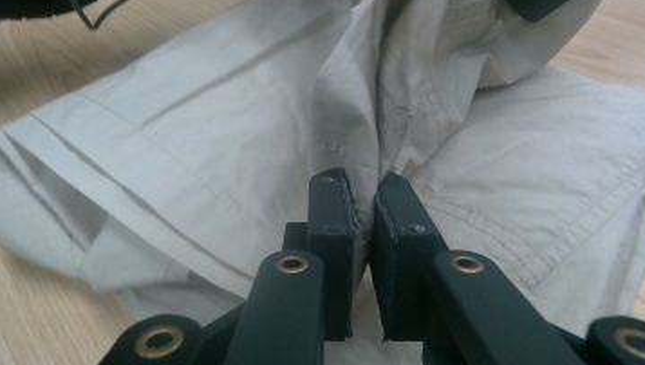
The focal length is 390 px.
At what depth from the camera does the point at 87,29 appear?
24.5cm

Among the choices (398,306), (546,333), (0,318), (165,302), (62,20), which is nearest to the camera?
(546,333)

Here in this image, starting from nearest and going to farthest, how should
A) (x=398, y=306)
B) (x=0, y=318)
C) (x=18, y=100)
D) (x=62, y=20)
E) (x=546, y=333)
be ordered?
(x=546, y=333) < (x=398, y=306) < (x=0, y=318) < (x=18, y=100) < (x=62, y=20)

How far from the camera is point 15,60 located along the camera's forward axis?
0.732 feet

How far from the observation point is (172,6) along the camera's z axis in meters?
0.265

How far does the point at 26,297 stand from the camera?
0.424 ft

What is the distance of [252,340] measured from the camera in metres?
0.053

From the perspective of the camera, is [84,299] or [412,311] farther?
[84,299]

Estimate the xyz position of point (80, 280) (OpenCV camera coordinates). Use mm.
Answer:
(-82, 33, 132)

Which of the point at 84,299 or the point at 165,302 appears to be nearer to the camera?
the point at 165,302

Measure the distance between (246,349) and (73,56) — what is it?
0.239 meters

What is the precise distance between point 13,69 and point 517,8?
255 mm

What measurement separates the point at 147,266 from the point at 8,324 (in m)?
0.063

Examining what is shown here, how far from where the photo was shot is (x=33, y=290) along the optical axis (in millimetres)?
131

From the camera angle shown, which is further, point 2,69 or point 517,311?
point 2,69

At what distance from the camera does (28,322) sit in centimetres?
12.4

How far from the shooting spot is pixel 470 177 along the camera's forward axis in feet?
0.441

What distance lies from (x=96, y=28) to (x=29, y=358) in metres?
0.206

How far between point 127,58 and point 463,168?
0.194m

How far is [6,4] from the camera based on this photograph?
18.8 cm

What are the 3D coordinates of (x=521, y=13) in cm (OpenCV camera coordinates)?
(7.3, -6.2, 14.2)

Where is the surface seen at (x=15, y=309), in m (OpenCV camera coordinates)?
(-0.099, 0.041, 0.127)

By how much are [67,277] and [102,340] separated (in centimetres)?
2.9
